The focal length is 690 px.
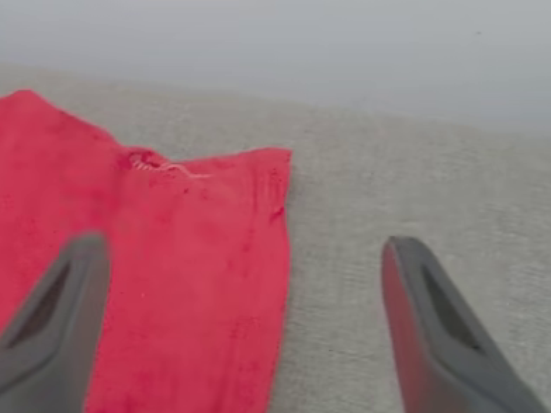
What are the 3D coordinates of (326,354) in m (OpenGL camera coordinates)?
(0.018, -0.053, -0.260)

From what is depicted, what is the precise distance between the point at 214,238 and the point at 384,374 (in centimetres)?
8.8

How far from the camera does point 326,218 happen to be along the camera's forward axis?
0.308m

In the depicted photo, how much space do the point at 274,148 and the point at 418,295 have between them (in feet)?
0.759

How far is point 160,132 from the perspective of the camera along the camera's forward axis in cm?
34.8

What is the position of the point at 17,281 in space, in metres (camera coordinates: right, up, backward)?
(-0.103, -0.030, -0.275)

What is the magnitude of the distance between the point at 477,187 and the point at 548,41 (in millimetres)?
197

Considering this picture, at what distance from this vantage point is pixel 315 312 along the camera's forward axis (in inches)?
10.69

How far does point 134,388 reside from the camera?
0.245 m

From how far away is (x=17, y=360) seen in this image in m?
0.083

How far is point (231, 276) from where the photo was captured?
0.925ft

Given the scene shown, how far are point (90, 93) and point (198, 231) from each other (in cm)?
12.3

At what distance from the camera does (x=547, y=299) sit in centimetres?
28.3

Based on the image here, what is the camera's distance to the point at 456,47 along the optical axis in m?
0.483

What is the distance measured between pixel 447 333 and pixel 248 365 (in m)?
0.169

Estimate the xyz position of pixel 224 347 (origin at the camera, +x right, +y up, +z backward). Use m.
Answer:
(-0.019, -0.051, -0.258)

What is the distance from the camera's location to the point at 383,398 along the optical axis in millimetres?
249
